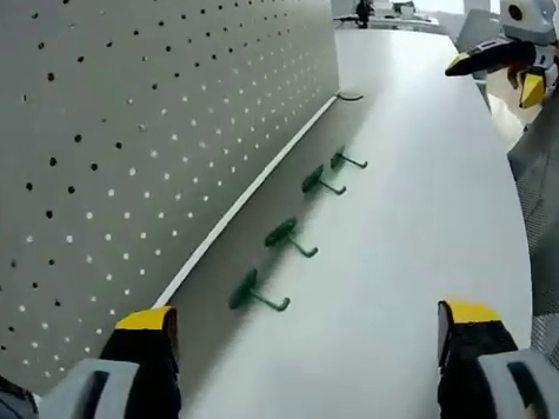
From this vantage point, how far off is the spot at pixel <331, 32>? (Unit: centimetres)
It's roughly 40.8 centimetres from the lens.

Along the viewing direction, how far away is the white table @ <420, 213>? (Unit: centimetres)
Roughly 24.5 centimetres from the viewpoint.

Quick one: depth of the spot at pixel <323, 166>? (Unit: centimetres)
31.4 centimetres or so.

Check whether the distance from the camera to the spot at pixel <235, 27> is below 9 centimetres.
no

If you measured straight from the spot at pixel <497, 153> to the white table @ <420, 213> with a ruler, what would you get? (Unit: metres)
approx 0.212 metres

